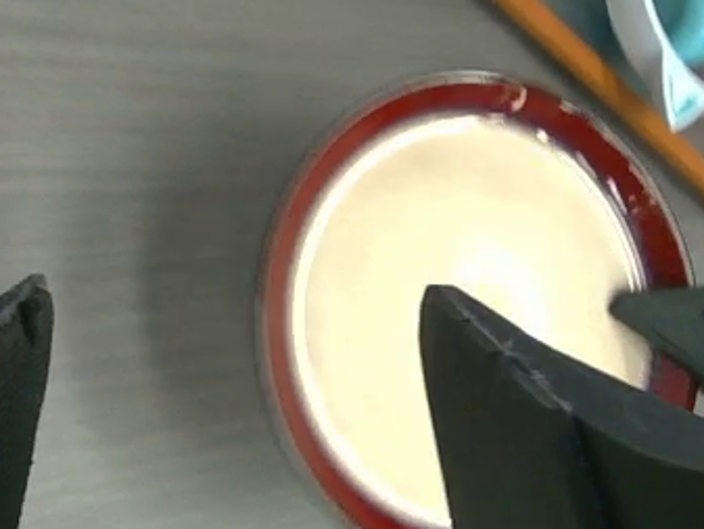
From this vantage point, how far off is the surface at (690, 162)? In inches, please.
about 24.7 in
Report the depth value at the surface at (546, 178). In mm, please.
about 370 mm
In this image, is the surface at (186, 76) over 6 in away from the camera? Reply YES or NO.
YES
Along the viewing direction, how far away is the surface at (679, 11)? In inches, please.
about 22.0 in
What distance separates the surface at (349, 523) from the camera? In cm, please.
about 30.1 cm
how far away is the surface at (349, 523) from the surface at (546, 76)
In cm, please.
about 38.0 cm
